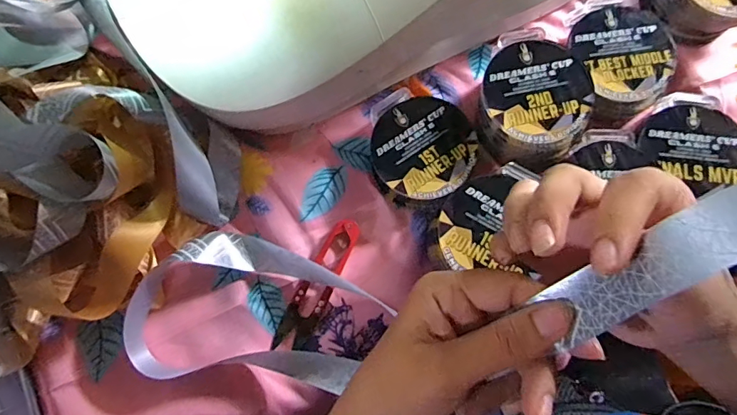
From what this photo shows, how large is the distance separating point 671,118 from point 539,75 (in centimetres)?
9.6

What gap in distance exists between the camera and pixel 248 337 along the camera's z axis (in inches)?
12.78

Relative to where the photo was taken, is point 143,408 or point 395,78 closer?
point 143,408

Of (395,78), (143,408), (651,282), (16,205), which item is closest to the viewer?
(651,282)

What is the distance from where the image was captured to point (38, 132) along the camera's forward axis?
283mm

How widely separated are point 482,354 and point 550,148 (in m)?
0.178

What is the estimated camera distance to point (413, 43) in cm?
34.9

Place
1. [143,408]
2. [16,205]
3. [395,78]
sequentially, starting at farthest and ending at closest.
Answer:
[395,78]
[143,408]
[16,205]

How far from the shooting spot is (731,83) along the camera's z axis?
1.182ft

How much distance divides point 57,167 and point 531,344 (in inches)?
11.20

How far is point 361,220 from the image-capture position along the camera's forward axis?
0.346 m

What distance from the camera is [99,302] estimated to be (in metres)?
0.305

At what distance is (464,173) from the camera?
0.329 meters

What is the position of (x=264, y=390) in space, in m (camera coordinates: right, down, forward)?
(-0.071, 0.123, 0.317)

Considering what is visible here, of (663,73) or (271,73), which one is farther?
(663,73)

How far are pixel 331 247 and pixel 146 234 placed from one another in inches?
4.86

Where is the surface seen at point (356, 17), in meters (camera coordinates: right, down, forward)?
(-0.007, -0.121, 0.299)

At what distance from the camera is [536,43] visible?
33.4 centimetres

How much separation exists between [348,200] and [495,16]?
0.176 metres

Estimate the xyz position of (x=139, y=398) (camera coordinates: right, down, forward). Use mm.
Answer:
(-153, 127, 313)

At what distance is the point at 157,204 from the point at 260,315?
0.336ft

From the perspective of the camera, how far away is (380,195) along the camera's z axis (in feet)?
1.146
